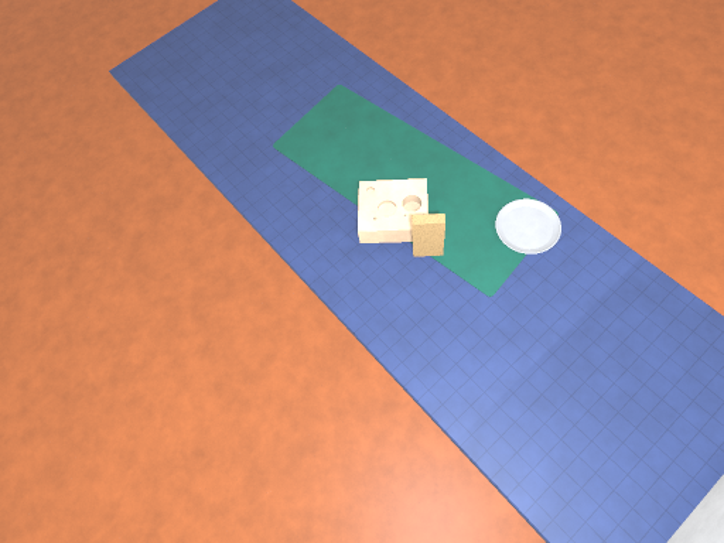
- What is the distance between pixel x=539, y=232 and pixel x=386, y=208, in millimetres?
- 319 mm.
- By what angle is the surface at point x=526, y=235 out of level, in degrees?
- 0 degrees.
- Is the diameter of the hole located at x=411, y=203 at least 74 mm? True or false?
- False.
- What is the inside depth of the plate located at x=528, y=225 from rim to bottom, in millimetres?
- 7 mm.
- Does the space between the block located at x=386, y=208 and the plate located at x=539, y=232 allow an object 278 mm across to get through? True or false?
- False.
